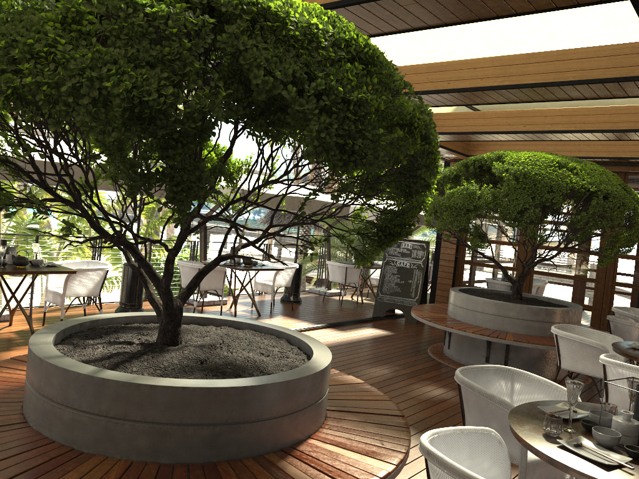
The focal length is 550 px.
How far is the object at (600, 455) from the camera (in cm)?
229.6
